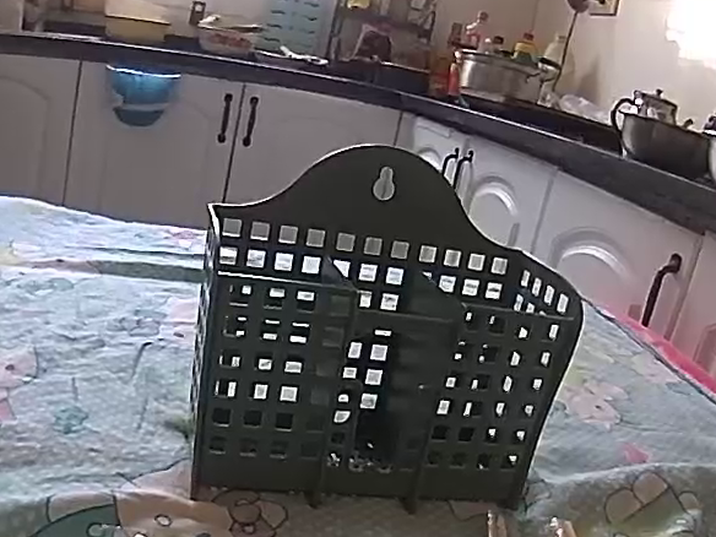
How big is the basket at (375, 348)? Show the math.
Physical size ≈ 17.5 cm
Opposite edges: (372, 495), (408, 153)
Apparent size = √((408 - 372)² + (495 - 153)²) = 344 px
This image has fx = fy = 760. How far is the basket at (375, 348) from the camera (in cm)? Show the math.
Depth = focal length × physical size / apparent size = 760 × 17.5 / 344 = 38.7 cm
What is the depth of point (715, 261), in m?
0.767
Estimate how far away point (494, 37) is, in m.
2.153
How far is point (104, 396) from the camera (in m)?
0.413
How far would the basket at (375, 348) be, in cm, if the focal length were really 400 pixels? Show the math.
Depth = focal length × physical size / apparent size = 400 × 17.5 / 344 = 20.3 cm
